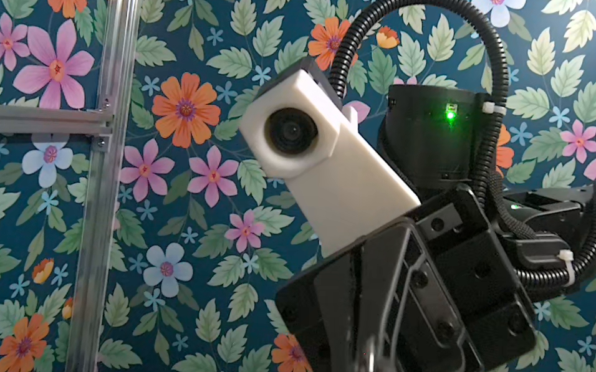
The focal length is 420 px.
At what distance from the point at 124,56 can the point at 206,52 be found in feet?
0.45

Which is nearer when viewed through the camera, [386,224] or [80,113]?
[386,224]

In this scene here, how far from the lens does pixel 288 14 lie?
0.71 meters

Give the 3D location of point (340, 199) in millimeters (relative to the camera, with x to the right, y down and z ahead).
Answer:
(21, 5, 199)

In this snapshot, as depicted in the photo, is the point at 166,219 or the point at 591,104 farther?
the point at 166,219

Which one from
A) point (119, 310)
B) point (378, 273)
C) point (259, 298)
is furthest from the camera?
point (119, 310)

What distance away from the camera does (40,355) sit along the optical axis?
75.7 centimetres

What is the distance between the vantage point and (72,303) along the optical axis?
80.4 centimetres

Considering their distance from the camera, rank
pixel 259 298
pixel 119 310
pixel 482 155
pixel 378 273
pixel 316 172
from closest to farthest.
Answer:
pixel 378 273
pixel 316 172
pixel 482 155
pixel 259 298
pixel 119 310

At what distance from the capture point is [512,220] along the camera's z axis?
0.814 feet

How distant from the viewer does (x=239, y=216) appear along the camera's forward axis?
76.6cm

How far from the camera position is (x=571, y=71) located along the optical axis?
0.60m

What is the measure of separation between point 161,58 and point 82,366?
512mm

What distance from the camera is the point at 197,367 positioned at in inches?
31.94

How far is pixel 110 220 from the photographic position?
32.00 inches

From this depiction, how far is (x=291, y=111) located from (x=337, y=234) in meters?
0.07

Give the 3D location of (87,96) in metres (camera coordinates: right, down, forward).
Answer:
(-0.333, -0.141, 0.747)

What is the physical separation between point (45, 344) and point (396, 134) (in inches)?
28.71

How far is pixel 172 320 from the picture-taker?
81.3 cm

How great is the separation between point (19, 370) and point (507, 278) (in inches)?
30.21

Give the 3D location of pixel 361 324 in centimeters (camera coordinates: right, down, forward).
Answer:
(2.2, 4.3, 14.2)

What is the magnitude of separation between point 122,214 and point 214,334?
0.26 meters

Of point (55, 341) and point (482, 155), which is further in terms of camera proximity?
point (55, 341)
